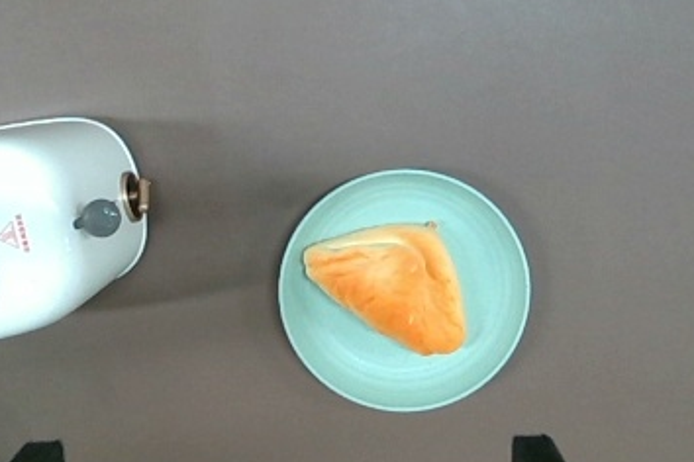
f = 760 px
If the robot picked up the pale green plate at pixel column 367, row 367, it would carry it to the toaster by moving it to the left in the frame.
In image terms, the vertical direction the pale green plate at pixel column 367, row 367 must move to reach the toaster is up.
